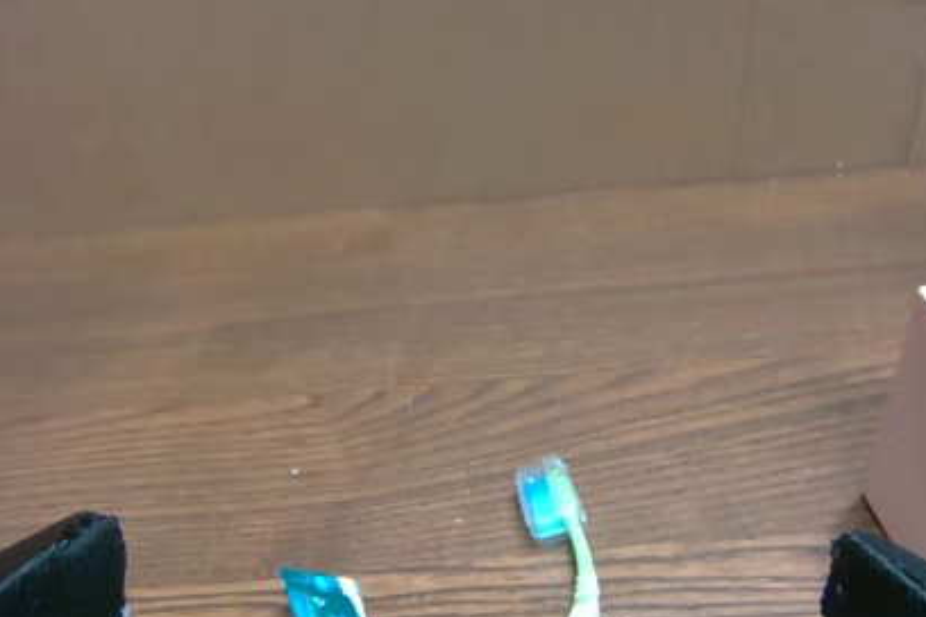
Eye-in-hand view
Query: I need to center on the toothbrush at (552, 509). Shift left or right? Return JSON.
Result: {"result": "right"}
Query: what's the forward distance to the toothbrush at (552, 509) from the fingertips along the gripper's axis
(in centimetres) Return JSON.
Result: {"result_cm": 16.3}
